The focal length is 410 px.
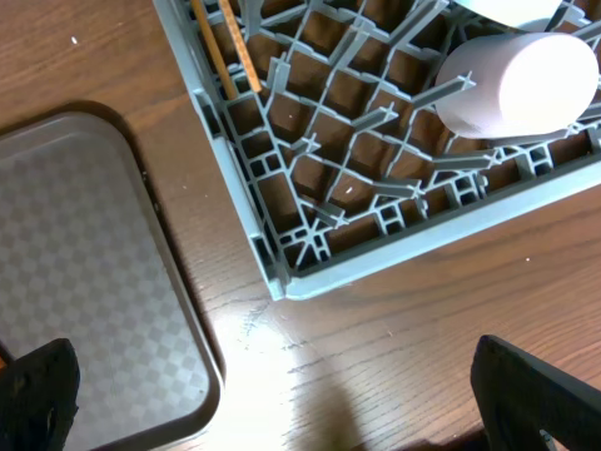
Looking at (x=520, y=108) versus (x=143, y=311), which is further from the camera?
(x=143, y=311)

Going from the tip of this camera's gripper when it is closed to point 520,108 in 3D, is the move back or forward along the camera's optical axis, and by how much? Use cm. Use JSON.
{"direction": "forward", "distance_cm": 16.8}

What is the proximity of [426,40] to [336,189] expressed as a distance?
14.3 centimetres

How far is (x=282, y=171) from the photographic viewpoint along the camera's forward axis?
1.098 ft

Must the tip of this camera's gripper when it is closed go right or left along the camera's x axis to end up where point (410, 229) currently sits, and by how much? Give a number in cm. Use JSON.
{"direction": "right", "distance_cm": 10.0}

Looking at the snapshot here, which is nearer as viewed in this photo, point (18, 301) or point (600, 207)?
point (18, 301)

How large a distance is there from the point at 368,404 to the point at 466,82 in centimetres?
28.6

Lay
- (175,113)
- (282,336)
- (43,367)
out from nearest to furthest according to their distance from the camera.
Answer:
(43,367) → (175,113) → (282,336)

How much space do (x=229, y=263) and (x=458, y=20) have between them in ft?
0.903

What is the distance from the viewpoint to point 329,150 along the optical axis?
348 mm

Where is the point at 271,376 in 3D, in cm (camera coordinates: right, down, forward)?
(-2.8, 13.8, 37.2)

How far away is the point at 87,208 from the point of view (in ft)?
1.100

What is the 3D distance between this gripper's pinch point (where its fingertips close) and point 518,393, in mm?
52

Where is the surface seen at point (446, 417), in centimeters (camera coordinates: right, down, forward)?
(13.6, 18.0, 39.3)

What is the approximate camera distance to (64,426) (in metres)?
0.087

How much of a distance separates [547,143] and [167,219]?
13.03 inches

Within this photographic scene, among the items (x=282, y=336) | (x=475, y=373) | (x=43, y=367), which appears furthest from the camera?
(x=282, y=336)

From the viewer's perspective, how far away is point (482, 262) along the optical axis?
378 millimetres

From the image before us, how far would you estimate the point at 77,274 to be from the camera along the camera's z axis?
341 millimetres

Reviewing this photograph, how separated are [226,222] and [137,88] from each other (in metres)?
0.136

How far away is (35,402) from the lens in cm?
7.7

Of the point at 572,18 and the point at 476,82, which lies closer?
the point at 476,82

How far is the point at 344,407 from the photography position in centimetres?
38.2

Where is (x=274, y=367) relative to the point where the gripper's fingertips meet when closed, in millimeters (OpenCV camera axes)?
(-16, 96, 277)

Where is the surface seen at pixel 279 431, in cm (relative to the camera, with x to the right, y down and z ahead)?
(-2.0, 19.3, 37.9)

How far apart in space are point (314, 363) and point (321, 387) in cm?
2.4

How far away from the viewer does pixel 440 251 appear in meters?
0.373
